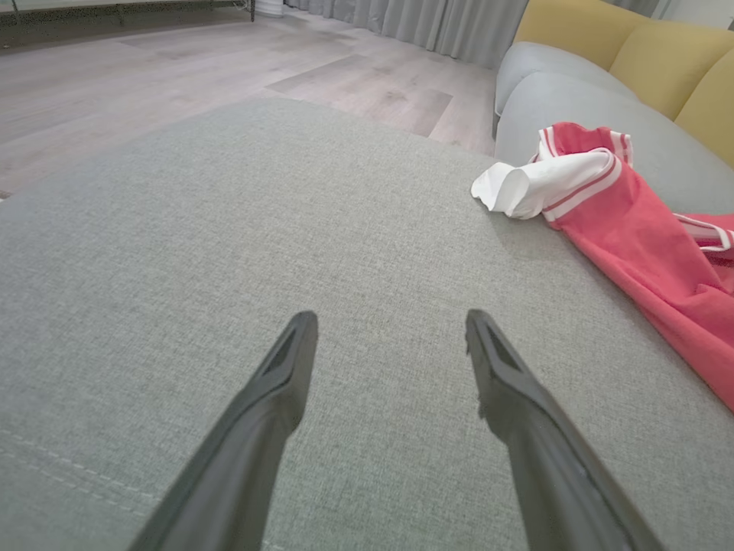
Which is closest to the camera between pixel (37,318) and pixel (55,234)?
pixel (37,318)
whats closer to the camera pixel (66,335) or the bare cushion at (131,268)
pixel (66,335)
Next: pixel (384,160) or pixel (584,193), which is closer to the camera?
pixel (584,193)
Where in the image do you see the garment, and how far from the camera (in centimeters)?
(703,306), 22.3 cm
